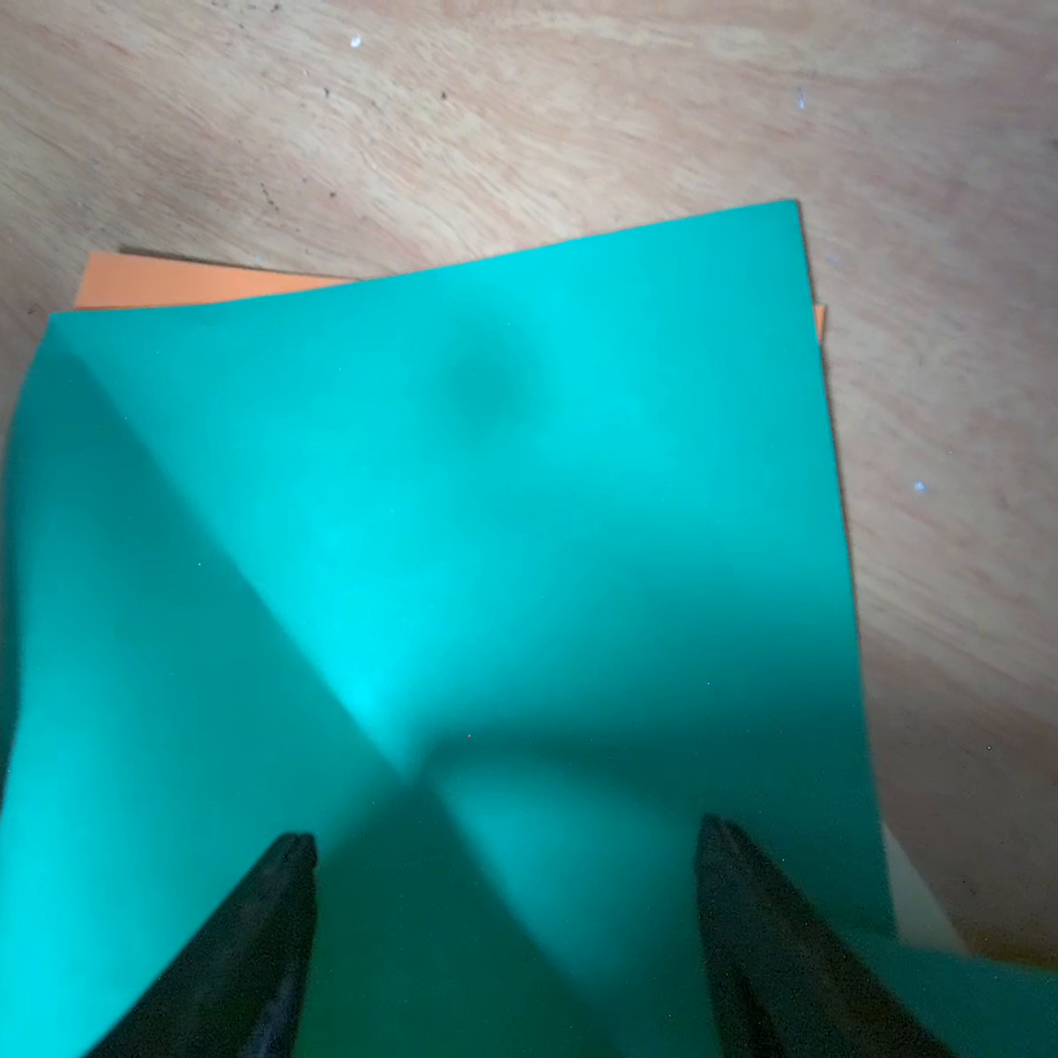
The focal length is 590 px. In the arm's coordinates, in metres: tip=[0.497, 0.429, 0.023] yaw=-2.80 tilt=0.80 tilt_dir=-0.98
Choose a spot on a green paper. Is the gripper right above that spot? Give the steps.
Green paper: pixel (430, 567)
Spot straight below the gripper: (506, 851)
Gap right in the picture ≈ -0.014 m
Gap up in the picture ≈ 0.046 m
Picture right, in the arm's axes = (cos(yaw), sin(yaw)) = (cos(-2.80), sin(-2.80)) = (-0.942, -0.335)
Picture up, in the arm's axes = (-sin(yaw), cos(yaw)) = (0.335, -0.942)
Move = gap right × picture right + gap up × picture up = -0.014 × (-0.942, -0.335) + 0.046 × (0.335, -0.942) = (0.029, -0.039) m
New position = tip + move = (0.497, 0.429) + (0.029, -0.039) = (0.526, 0.390) m
Length of the move = √(0.029² + (-0.039)²) = 0.049 m
Lined up (within 0.02 m)? 0.049 ≥ 0.02, so no
